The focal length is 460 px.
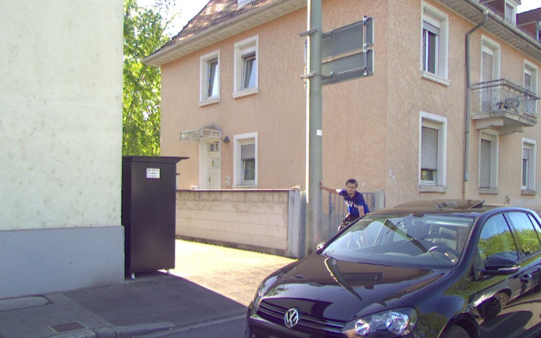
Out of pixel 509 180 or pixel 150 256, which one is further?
pixel 509 180

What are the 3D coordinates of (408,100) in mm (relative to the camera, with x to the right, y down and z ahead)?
(3795, -1821, 13164)

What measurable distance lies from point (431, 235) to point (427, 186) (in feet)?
26.0

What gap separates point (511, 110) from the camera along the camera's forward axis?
1564 centimetres

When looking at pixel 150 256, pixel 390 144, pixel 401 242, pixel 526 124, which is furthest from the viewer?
pixel 526 124

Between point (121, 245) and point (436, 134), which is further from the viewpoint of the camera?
point (436, 134)

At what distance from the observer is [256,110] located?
16170 millimetres

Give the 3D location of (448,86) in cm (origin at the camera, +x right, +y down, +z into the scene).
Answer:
(551, -246, 1482)

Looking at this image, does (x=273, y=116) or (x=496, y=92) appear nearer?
(x=273, y=116)

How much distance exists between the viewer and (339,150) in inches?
533

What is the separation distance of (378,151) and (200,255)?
574 centimetres

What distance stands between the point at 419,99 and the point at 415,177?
2138 millimetres

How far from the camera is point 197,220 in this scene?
12659 mm

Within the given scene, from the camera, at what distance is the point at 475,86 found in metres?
16.1

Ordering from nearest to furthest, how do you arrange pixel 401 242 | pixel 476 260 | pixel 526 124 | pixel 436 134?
pixel 476 260, pixel 401 242, pixel 436 134, pixel 526 124

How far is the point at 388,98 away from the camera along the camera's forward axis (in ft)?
41.1

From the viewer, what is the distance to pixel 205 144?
1855 cm

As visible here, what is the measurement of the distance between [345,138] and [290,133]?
2.16m

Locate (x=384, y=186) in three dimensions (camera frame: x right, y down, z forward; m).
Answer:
(3.01, 0.46, 12.45)

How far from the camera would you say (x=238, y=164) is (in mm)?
16879

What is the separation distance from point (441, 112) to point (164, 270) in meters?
10.1

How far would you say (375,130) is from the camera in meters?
12.7

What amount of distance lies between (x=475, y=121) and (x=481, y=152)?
1.13 meters
